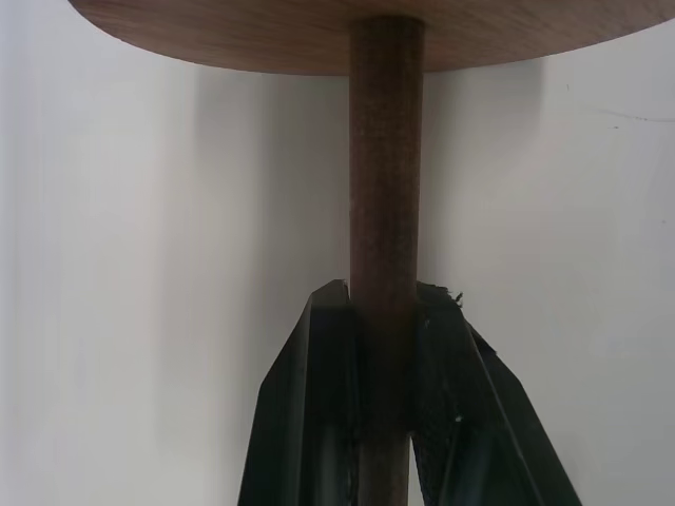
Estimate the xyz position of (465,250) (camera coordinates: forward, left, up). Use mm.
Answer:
(112, -34, 1)

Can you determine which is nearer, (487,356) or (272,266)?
(487,356)

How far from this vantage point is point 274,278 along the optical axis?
4.90 inches

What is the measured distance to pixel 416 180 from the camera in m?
0.075

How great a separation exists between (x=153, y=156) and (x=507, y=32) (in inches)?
4.10

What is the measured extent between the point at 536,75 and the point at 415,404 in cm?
8.6

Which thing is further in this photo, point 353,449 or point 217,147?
point 217,147

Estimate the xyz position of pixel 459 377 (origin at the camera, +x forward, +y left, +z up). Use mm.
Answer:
(64, -19, -19)

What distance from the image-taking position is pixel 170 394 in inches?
5.42

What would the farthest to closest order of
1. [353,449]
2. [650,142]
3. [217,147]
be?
[217,147]
[650,142]
[353,449]

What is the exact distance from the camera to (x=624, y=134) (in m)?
0.102

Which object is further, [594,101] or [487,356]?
[594,101]

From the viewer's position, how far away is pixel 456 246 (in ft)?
0.367

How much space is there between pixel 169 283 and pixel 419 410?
9.3 cm

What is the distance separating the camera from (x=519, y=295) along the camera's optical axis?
11.1 cm

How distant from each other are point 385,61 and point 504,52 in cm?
3.4

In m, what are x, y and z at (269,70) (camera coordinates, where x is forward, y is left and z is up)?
(0.108, 0.018, 0.048)

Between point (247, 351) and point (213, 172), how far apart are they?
5.6cm

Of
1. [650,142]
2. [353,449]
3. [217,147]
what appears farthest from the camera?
[217,147]

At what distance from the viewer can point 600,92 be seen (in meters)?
0.102

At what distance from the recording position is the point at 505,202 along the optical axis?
109mm

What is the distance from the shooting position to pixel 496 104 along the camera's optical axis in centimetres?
10.6

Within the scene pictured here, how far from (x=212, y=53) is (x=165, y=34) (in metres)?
0.014
